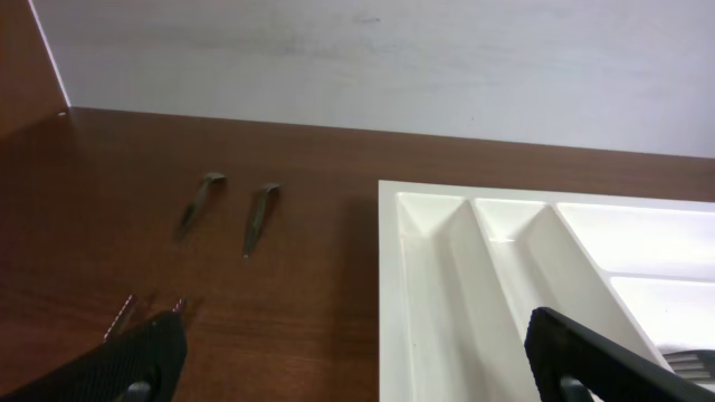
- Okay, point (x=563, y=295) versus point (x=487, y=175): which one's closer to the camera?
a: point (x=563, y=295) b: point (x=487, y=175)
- a
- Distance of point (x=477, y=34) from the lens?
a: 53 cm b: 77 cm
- a
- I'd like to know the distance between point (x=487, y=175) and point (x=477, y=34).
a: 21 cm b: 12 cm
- a
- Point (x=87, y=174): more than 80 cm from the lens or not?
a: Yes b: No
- b
